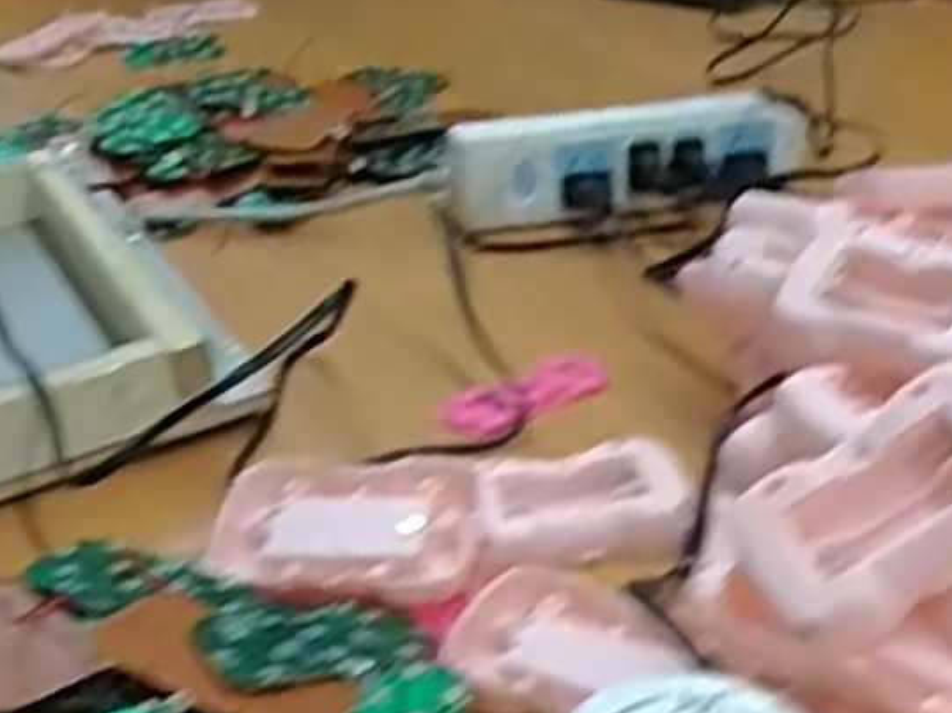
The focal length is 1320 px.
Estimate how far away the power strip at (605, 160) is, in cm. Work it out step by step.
Endpoints: (445, 179), (807, 138)
Real span ~ 19.6 cm
Span in pixels = sqrt((807 - 445)**2 + (179 - 138)**2) = 364 px
Depth = focal length * real span / span in pixels = 1320 * 19.6 / 364 = 71.1 cm
